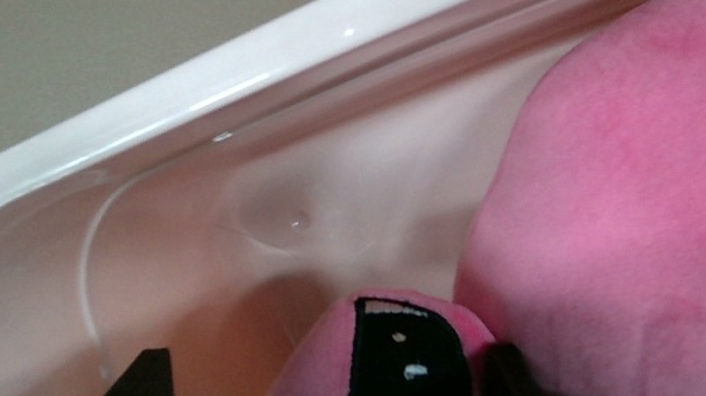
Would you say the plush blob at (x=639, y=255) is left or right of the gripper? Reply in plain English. The side of the gripper that the plush blob at (x=639, y=255) is on is the right.
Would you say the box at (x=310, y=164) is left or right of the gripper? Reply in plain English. The side of the gripper that the box at (x=310, y=164) is on is the left.
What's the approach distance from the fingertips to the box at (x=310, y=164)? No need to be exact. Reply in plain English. Measured along the approach axis, the fingertips are short of the box at (x=310, y=164) by 0.09 m.
